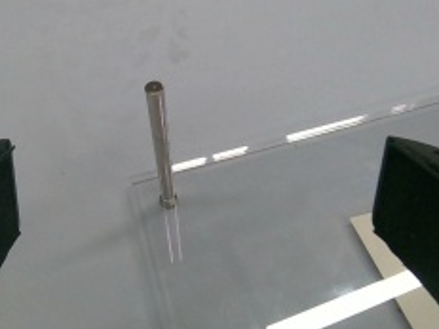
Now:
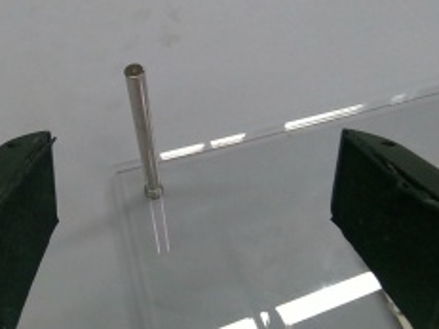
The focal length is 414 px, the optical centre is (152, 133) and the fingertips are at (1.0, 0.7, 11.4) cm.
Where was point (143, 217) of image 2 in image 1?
[159, 226]
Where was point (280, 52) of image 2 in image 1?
[283, 66]
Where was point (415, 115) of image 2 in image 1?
[416, 124]
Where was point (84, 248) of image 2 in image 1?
[102, 256]
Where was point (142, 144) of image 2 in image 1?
[159, 155]
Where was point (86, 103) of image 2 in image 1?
[100, 118]
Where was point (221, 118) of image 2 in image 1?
[229, 130]
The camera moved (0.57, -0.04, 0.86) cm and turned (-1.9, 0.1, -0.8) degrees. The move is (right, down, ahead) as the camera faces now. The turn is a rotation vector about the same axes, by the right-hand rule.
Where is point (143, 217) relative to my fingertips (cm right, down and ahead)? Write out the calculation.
Match in image 1: (159, 226)
Lens distortion: small
Without the rotation = (159, 226) rotated by (1.9, -0.1, 0.8) degrees = (157, 212)
Shift in x = 157 - 143 = 14 px
Pixels from centre = 157 - 152 = 5 px
Depth = (focal length * move right - pixels from centre * move ahead) / shift = (414 * 0.57 - 5 * 0.86) / 14 = (235.98 - 4.3) / 14 = 231.68 / 14 = 16.5 cm
Right of the camera = (x - centre x) * depth / focal length = (143 - 152) * 16.5 / 414 = -0.4 cm
Down from the camera = (y - centre y) * depth / focal length = (217 - 133) * 16.5 / 414 = 3.3 cm
Offset = (right, down, depth) - fingertips = (-0.4, 3.3, 16.5) - (1.0, 0.7, 11.4) = (-1.4, 2.6, 5.1) cm
If I closed now, would that point be between the fingertips? no
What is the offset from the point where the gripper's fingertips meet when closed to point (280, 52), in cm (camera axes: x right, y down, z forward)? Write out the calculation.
Match in image 1: (283, 66)
Lens distortion: small
Without the rotation = (283, 66) rotated by (1.9, -0.1, 0.8) degrees = (284, 54)
Shift in x = 284 - 280 = 4 px, too small to triangulate
Estimated depth ~ 22.5 cm
Right of the camera = (x - centre x) * depth / focal length = (280 - 152) * 22.5 / 414 = 7.0 cm
Down from the camera = (y - centre y) * depth / focal length = (52 - 133) * 22.5 / 414 = -4.4 cm
Offset = (right, down, depth) - fingertips = (7.0, -4.4, 22.5) - (1.0, 0.7, 11.4) = (6.0, -5.1, 11.1) cm
If I closed now, would that point be between the fingertips? no
